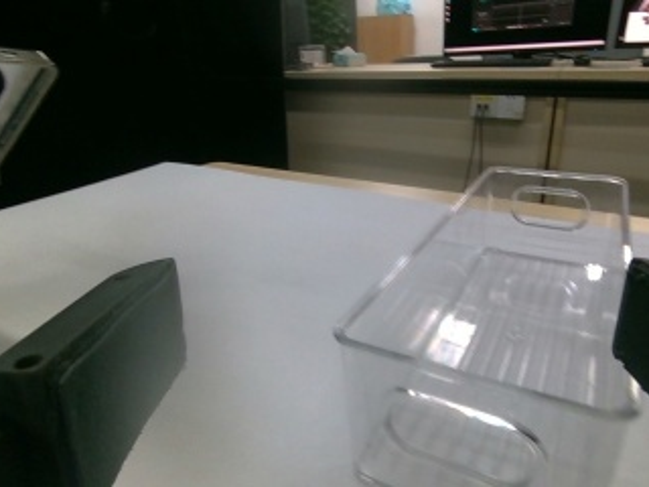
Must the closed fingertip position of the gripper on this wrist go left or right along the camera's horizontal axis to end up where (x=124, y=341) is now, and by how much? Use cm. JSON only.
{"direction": "left", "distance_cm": 4.6}

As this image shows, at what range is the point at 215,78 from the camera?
59.79 inches

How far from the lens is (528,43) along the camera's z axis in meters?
1.621

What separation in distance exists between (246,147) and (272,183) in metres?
1.047

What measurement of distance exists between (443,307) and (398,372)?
0.475 ft

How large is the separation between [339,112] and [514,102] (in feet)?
2.182

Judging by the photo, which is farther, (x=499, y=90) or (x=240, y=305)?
(x=499, y=90)

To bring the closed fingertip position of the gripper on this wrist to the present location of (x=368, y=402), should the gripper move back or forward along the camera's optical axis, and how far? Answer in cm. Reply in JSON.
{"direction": "forward", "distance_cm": 5.6}

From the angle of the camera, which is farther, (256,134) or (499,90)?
(256,134)

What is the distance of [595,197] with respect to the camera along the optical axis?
0.314m

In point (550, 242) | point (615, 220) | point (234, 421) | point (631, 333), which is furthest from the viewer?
point (550, 242)

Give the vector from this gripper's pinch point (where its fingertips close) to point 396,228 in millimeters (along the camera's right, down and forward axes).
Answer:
(55, -21, 323)

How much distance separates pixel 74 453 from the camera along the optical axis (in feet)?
0.181

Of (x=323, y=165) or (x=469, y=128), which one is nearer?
(x=469, y=128)

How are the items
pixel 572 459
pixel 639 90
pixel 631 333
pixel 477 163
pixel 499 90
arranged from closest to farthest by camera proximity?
pixel 631 333 < pixel 572 459 < pixel 639 90 < pixel 499 90 < pixel 477 163

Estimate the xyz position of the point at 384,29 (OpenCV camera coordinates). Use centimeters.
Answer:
(49.2, -174.2, 354.1)

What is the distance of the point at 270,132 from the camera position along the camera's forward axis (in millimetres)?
1546

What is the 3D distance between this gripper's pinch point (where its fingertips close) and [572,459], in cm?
8.8

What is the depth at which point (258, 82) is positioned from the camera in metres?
1.487

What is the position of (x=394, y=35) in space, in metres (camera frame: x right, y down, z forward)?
(0.572, -1.687, 3.524)

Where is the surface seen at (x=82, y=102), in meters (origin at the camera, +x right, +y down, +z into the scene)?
(-0.725, -0.424, 1.375)

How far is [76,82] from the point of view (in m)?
1.357

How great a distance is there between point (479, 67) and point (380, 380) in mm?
1508

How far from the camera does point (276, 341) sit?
0.283 m

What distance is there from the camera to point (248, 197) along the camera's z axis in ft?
1.815

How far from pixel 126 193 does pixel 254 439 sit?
47.9 centimetres
